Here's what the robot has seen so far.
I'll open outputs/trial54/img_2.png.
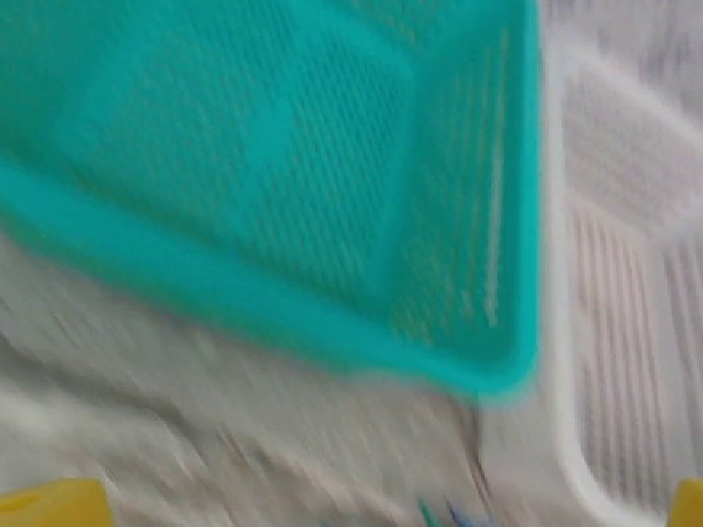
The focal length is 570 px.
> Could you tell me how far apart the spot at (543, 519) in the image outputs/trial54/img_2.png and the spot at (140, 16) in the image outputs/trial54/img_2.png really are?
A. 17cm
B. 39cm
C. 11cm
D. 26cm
B.
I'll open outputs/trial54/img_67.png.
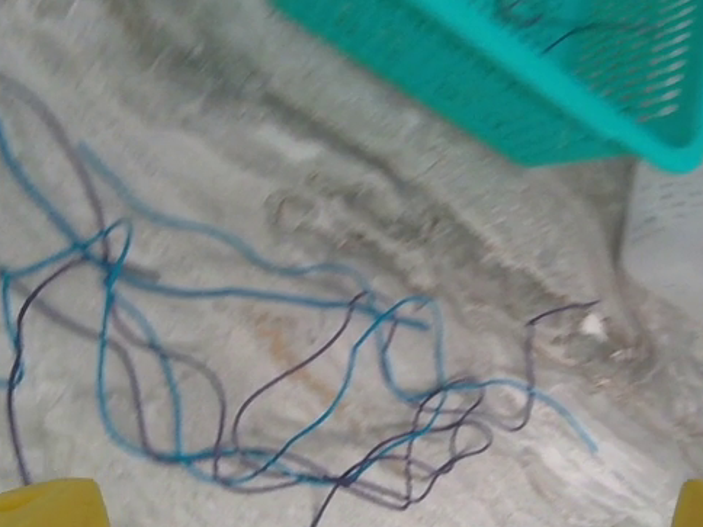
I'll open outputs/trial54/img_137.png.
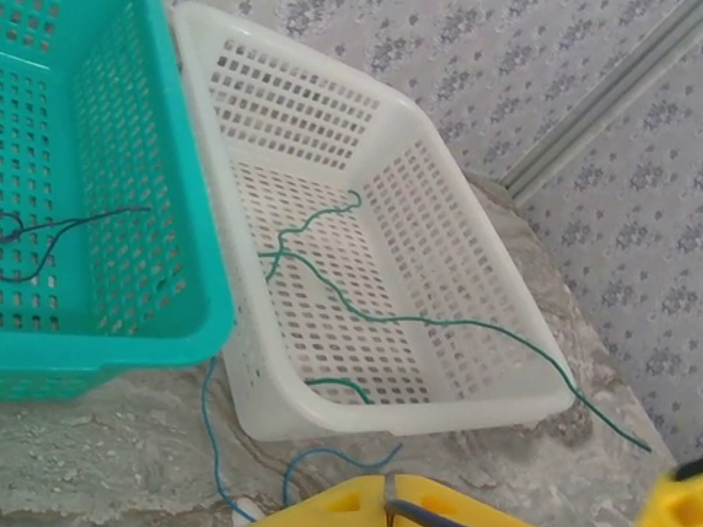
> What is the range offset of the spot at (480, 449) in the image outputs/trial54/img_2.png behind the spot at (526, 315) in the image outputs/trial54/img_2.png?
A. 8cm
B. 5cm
A.
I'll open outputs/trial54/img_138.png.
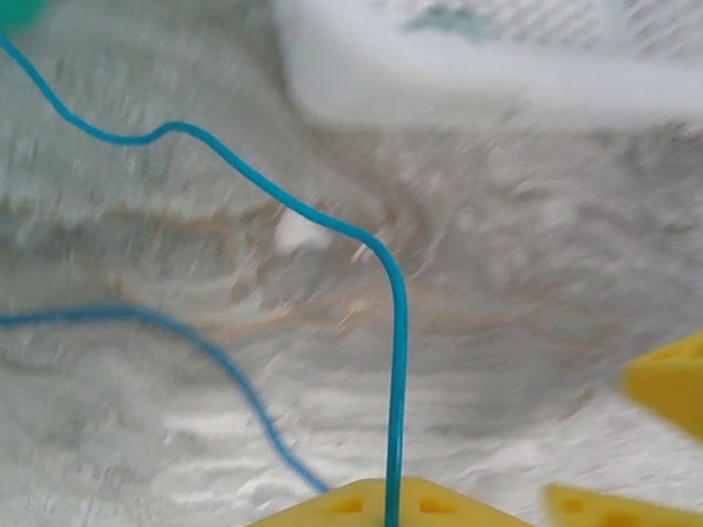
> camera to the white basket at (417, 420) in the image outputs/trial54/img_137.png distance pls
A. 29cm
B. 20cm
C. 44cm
A.
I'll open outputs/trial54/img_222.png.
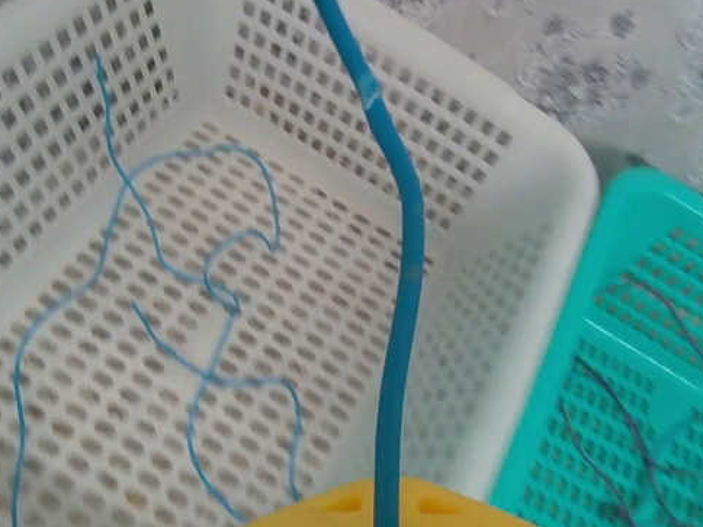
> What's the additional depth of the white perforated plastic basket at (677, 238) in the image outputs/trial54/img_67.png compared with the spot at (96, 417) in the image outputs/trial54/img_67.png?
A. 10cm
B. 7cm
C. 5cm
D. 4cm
B.
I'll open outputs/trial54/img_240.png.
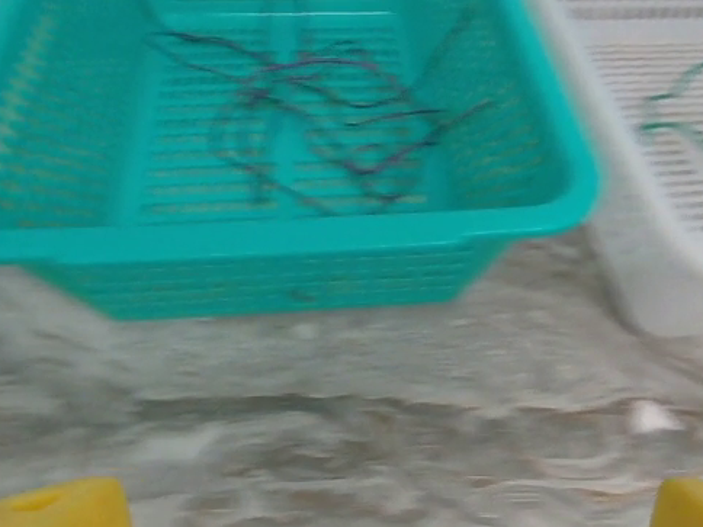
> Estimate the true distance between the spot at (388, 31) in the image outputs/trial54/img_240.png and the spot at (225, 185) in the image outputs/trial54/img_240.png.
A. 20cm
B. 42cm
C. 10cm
A.
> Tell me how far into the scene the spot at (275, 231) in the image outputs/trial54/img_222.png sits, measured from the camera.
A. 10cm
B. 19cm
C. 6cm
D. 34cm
D.
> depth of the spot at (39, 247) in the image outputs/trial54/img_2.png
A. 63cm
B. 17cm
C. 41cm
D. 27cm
D.
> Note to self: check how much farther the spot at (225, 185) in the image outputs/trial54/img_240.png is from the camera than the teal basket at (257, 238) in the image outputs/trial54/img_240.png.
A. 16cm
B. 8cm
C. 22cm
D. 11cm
A.
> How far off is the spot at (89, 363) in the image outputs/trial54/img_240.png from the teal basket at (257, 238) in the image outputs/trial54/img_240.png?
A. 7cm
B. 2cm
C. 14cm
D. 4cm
C.
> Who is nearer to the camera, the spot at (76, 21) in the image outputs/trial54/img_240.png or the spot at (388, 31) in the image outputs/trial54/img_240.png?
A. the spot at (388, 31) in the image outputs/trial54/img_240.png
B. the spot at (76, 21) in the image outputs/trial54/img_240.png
B.
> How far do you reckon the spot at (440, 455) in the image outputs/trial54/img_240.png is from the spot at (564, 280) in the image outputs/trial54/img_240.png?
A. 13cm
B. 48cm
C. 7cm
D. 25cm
A.
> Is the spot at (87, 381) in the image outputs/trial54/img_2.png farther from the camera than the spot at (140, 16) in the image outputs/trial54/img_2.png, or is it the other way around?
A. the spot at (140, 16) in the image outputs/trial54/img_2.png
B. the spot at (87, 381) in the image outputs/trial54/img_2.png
A.
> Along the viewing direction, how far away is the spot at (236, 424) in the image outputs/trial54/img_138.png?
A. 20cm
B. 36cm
A.
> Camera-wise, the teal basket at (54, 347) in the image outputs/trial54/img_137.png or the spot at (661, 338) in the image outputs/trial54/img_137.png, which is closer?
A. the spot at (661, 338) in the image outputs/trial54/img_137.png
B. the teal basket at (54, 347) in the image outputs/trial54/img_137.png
B.
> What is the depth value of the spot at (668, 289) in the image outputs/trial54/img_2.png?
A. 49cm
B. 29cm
A.
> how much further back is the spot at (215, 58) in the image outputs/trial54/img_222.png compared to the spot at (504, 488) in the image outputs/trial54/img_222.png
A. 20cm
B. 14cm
B.
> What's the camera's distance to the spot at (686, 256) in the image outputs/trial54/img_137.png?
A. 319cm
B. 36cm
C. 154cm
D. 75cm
D.
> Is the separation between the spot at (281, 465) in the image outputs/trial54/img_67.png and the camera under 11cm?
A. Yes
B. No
B.
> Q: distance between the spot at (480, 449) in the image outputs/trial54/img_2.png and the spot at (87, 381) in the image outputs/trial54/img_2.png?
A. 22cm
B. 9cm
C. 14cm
A.
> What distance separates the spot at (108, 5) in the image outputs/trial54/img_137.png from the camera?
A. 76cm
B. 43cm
B.
